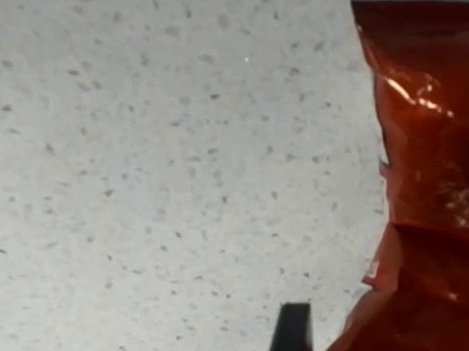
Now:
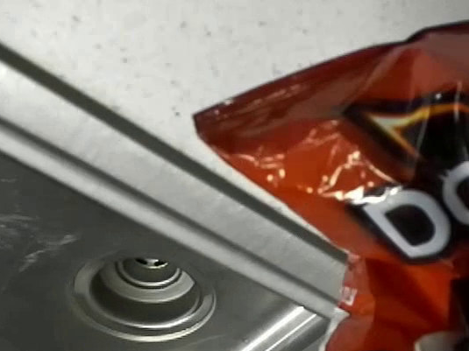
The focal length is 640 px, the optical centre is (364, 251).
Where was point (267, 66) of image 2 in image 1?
out of view
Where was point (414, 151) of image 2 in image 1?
moved
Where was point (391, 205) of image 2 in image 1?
moved
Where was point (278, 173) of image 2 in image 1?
moved
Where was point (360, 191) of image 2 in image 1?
moved
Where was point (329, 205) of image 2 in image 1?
moved
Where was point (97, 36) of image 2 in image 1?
out of view
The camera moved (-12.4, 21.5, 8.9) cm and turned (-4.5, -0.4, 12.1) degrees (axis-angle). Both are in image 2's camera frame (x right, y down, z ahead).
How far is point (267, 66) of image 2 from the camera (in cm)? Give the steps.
Match in image 1: out of view, so can't triangulate
Depth ≈ 26.5 cm
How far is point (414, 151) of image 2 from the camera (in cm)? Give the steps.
Match in image 1: it moved, so can't triangulate
Depth ≈ 13.3 cm
